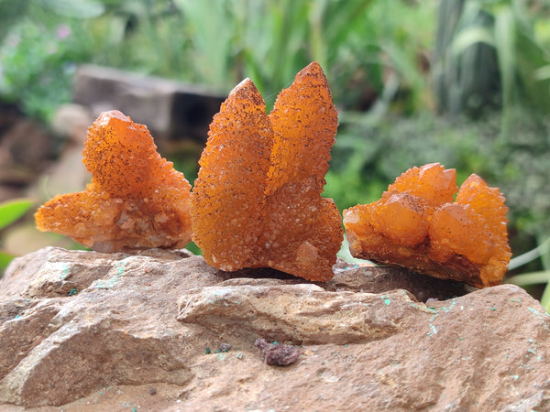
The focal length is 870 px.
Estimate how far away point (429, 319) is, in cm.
24.0
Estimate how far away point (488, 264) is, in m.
0.256
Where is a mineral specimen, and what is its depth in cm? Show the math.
Location: (270, 181)
Edge pixels: (259, 265), (300, 71)
Size in pixels = sqrt((300 - 259)^2 + (265 - 71)^2) = 198 px
True size ≈ 5.8 cm
Distance from the camera = focal length * true size / size in pixels = 870 * 5.8 / 198 = 25.5 cm
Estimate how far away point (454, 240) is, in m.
0.251
